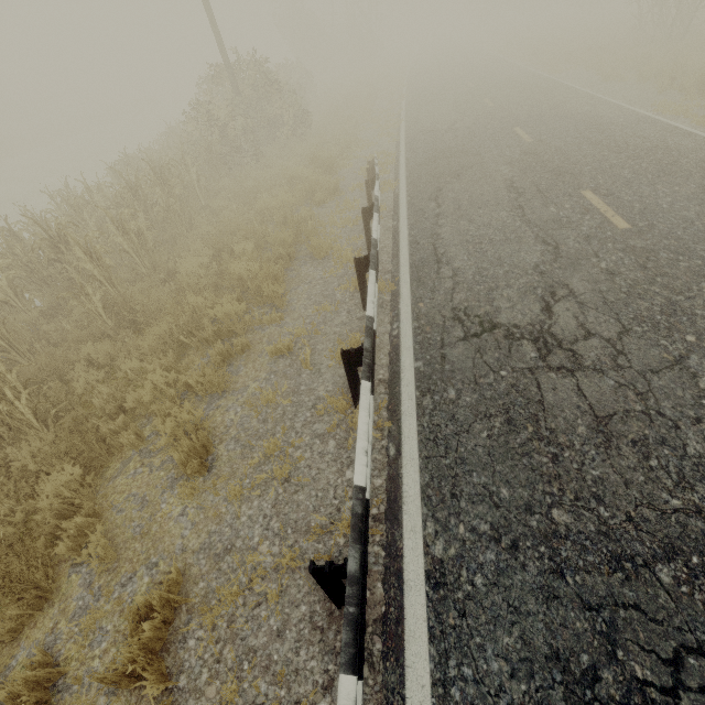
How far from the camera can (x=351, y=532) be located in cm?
230

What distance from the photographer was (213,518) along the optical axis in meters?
3.65

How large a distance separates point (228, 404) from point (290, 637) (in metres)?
2.81

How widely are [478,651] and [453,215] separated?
23.7ft

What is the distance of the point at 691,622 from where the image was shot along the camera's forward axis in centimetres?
228

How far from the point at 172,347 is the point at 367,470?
4.50 m

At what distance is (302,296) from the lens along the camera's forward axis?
6555 mm

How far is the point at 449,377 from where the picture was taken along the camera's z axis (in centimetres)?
424

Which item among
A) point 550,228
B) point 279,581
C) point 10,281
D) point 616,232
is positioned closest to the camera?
point 279,581

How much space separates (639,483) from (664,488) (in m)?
0.17

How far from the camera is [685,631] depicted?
2254mm

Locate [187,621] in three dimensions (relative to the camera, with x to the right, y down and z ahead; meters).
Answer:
(-1.40, 2.29, 3.00)

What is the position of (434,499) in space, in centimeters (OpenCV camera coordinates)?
(75, 134, 322)

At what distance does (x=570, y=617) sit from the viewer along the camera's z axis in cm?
242

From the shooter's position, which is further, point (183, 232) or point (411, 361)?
point (183, 232)

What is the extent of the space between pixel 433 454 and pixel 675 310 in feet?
11.6

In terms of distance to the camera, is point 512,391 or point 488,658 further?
point 512,391

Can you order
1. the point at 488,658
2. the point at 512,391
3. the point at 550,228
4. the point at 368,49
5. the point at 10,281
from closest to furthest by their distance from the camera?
the point at 488,658 < the point at 512,391 < the point at 550,228 < the point at 10,281 < the point at 368,49

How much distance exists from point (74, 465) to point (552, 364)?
583cm

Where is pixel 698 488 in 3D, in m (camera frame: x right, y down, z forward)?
(2.77, 1.09, 2.82)

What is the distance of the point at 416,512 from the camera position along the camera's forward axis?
3174 mm

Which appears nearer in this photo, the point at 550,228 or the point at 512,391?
the point at 512,391
